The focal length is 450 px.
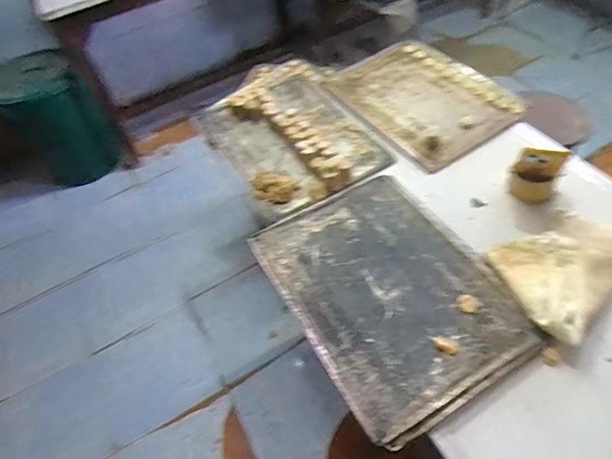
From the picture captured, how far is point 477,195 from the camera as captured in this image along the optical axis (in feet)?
3.073

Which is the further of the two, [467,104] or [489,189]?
[467,104]

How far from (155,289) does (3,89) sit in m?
1.202

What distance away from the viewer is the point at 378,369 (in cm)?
70.9

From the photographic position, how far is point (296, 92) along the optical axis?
1.230 metres

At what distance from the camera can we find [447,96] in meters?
1.130

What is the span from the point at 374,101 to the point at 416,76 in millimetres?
143

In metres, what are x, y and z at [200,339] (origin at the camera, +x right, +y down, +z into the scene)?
(-0.407, 0.425, 1.743)

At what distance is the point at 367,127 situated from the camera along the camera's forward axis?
3.660 ft

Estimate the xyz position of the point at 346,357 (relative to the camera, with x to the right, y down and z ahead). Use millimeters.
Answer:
(67, 207, 725)

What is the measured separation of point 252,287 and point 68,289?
86.2cm

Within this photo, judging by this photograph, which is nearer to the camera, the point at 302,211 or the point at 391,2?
the point at 302,211

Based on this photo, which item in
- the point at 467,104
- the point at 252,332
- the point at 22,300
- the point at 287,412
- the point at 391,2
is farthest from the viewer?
the point at 391,2

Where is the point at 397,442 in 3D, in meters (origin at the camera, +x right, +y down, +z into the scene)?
(0.132, 0.304, 0.634)

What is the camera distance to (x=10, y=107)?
7.558 feet

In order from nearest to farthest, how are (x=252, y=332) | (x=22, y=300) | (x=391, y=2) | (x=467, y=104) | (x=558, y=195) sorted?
(x=558, y=195) → (x=467, y=104) → (x=252, y=332) → (x=22, y=300) → (x=391, y=2)

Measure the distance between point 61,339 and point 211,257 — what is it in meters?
0.677

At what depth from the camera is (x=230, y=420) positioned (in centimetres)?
146.3

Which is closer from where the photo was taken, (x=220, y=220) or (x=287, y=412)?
(x=287, y=412)

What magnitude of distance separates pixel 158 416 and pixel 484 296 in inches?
49.06

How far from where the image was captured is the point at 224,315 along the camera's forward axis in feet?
5.823

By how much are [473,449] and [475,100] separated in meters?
0.816

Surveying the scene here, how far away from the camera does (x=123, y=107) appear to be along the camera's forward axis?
2646 mm
